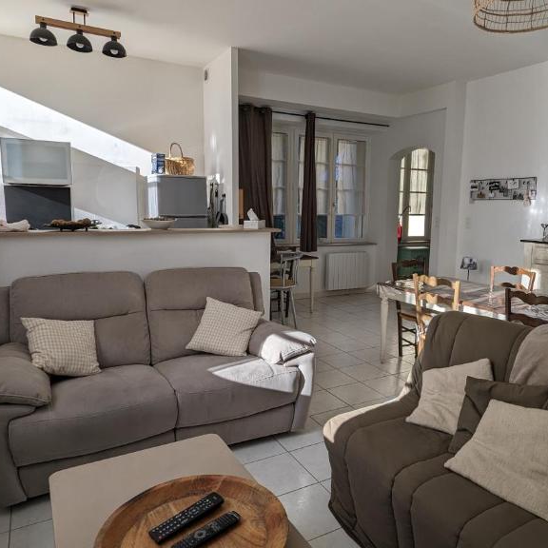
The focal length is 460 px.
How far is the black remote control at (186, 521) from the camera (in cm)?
130.4
